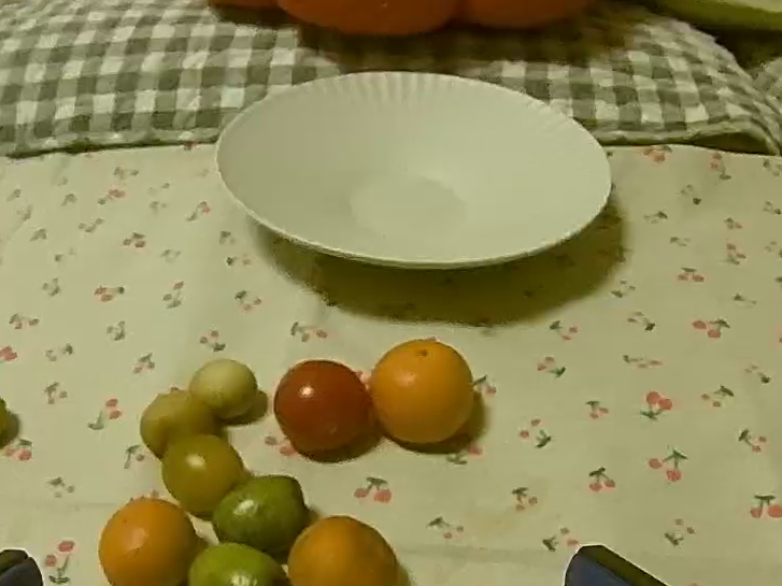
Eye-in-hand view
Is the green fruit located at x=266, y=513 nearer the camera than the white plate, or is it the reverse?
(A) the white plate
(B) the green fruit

B

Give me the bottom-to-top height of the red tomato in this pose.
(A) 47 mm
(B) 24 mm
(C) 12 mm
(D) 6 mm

B

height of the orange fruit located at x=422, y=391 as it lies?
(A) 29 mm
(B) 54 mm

A

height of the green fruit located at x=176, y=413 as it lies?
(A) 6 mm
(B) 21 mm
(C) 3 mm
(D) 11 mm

B

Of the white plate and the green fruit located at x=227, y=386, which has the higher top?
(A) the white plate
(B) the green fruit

A

